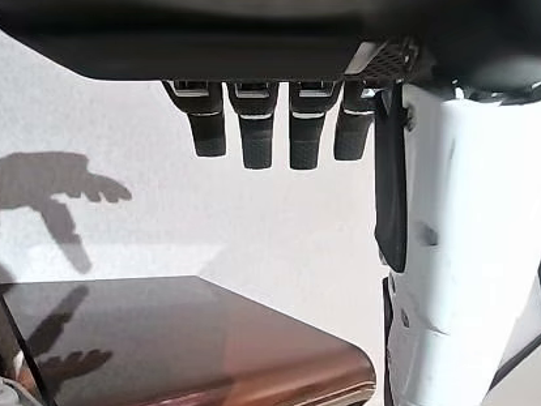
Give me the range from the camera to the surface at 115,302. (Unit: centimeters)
Approx. 50.8 centimeters

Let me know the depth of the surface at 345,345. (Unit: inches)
Approx. 16.5 inches

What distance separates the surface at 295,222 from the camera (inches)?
Approx. 33.5 inches

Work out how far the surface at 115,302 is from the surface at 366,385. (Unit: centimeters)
Approx. 30.2 centimeters

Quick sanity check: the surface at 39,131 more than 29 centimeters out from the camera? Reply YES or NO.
YES

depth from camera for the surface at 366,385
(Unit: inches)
Approx. 15.8 inches

